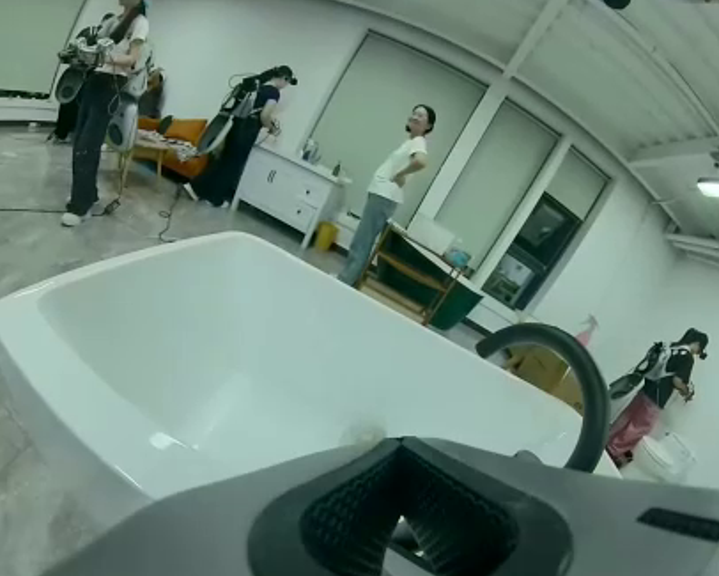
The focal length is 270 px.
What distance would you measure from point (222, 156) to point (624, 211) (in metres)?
4.54

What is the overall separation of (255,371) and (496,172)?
121.67 inches

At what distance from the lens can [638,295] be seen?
2463mm

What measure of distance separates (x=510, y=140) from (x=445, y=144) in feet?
2.49

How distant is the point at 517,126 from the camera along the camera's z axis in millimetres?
2518

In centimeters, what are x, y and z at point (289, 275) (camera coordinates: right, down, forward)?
(-22.3, -4.1, 85.5)

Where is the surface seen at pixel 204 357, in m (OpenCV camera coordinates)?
(-0.461, 0.194, 0.730)

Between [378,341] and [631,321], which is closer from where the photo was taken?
[378,341]

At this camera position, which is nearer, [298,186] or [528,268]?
[298,186]

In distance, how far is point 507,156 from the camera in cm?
263.9

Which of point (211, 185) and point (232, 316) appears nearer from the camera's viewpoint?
point (232, 316)

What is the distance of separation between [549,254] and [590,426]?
11.440 feet

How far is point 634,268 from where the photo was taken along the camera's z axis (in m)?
2.42

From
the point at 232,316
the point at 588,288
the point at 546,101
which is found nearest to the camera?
the point at 232,316

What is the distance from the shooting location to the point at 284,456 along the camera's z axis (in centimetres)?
72.1

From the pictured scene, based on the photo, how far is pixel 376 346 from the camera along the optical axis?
841 millimetres

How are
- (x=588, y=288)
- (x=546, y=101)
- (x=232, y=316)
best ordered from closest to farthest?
1. (x=232, y=316)
2. (x=546, y=101)
3. (x=588, y=288)

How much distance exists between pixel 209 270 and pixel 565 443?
1.32m

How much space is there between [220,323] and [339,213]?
2.52m

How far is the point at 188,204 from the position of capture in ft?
7.72

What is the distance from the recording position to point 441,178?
2778mm

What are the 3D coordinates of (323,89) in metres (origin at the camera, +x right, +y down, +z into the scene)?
(-0.463, -2.288, 2.772)

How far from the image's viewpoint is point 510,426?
2.644 ft
